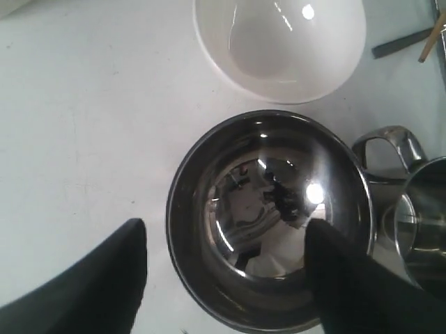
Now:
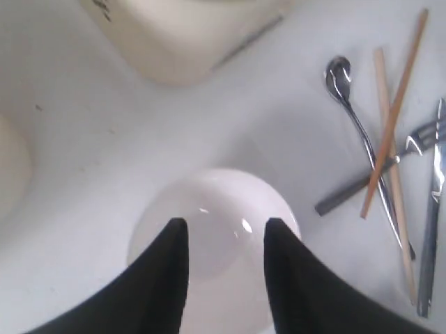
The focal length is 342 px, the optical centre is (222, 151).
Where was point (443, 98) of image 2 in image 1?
out of view
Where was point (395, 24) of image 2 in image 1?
out of view
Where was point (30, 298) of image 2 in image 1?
[86, 41]
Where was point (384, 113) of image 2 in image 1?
out of view
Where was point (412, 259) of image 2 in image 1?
out of view
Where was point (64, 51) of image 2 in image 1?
out of view
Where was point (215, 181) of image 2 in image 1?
out of view
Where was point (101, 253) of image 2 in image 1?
[159, 22]
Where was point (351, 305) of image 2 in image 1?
on the gripper
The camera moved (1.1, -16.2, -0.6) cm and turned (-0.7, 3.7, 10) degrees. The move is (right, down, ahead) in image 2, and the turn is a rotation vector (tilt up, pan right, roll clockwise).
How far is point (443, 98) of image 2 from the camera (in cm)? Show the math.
Same point in image 1: out of view, so can't triangulate
Depth ≈ 35.2 cm
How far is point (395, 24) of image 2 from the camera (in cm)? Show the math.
Same point in image 1: out of view, so can't triangulate
Depth ≈ 35.7 cm
